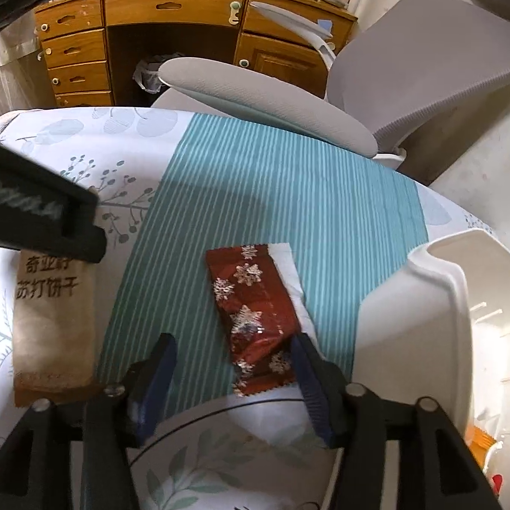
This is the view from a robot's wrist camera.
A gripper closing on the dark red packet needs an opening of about 0.038 m.
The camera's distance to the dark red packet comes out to 0.135 m.
